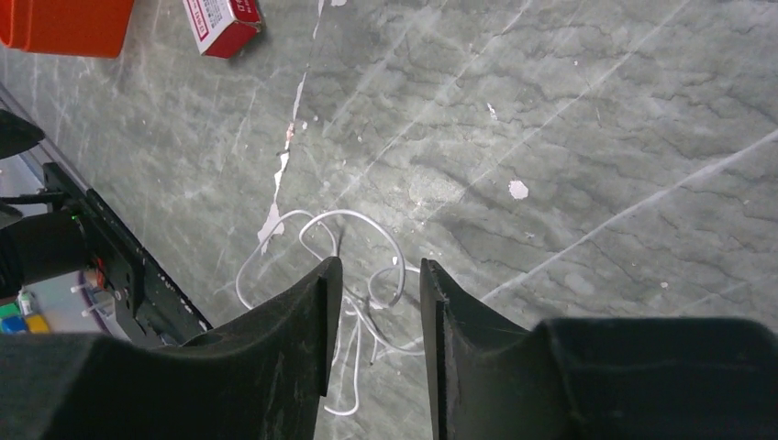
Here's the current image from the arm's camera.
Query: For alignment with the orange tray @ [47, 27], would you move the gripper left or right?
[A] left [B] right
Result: [A] left
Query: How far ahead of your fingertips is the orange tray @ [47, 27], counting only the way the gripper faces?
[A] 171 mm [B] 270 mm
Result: [A] 171 mm
